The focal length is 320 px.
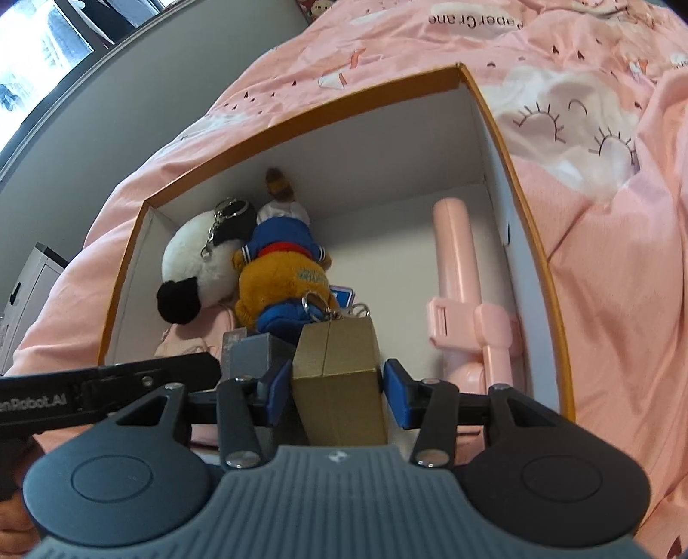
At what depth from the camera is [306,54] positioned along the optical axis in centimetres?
57.1

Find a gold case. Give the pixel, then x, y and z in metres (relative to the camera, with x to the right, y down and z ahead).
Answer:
[339,379], at (0.000, 0.035, 0.124)

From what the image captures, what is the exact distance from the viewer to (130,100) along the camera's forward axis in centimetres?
101.0

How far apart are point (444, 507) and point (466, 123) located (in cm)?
21.9

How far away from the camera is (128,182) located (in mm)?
329

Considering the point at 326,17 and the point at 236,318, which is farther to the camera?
the point at 326,17

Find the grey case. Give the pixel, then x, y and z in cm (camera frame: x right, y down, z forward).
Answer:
[254,348], at (-5.1, 3.5, 18.9)

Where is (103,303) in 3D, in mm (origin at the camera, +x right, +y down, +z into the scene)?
(-231, 13, 258)

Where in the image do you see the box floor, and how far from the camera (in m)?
(387, 224), 0.266 m

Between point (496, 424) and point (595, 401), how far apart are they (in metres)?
0.147

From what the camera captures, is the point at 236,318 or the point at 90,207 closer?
the point at 236,318

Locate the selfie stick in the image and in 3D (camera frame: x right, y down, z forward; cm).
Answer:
(455, 267), at (7.7, -1.5, 20.2)

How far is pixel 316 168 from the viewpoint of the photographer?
0.782ft

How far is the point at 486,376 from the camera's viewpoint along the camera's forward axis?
162mm

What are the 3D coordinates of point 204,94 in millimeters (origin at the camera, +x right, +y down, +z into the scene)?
(-660, -972, 1285)

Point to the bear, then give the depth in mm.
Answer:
(280, 275), 225 mm

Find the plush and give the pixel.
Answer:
(198, 267)

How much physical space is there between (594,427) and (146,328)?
13.86 inches

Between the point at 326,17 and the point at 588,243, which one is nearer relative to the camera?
the point at 588,243

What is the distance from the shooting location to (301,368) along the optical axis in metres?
0.131

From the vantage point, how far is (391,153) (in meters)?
0.221

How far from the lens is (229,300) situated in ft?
0.847

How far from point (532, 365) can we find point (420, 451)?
122mm
